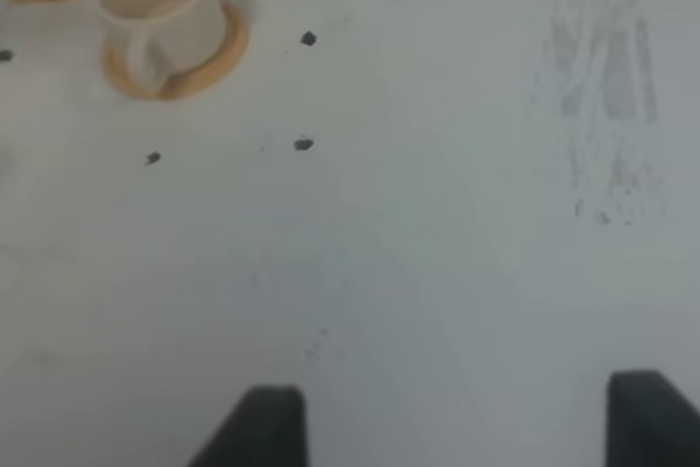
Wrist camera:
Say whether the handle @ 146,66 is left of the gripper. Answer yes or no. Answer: yes
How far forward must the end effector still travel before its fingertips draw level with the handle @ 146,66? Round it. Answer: Roughly 38 cm.
